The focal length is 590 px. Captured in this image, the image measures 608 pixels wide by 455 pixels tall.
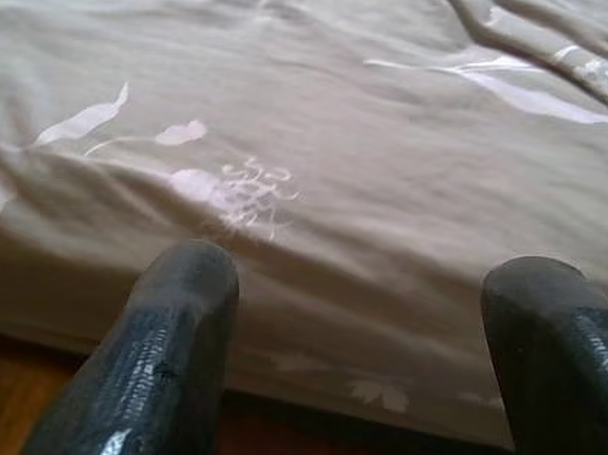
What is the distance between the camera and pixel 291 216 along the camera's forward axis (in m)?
0.35

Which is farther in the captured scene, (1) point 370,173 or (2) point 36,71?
(2) point 36,71

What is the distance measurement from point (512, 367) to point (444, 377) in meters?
0.28

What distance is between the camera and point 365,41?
1.341ft

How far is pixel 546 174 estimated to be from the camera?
0.35 meters

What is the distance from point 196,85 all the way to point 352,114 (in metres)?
0.11

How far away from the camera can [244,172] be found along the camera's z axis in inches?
14.33

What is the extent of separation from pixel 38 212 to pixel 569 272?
1.179 feet

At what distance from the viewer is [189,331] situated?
0.07 metres

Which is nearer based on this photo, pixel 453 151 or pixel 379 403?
pixel 453 151

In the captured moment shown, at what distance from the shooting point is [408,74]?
395mm

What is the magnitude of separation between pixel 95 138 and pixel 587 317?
0.36 m

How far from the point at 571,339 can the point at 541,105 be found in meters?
0.34

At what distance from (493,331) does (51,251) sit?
1.123 feet

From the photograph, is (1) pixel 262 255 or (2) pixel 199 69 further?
(2) pixel 199 69

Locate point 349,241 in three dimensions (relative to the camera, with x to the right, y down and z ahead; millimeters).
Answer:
(26, 8, 342)

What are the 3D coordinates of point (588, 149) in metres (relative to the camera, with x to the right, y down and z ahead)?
(0.180, -0.050, 0.362)

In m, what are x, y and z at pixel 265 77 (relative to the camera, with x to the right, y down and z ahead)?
(-0.027, -0.102, 0.396)

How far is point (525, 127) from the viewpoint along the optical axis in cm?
37.1

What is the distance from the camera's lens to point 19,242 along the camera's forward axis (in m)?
0.38

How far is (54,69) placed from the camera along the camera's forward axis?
40.6 centimetres
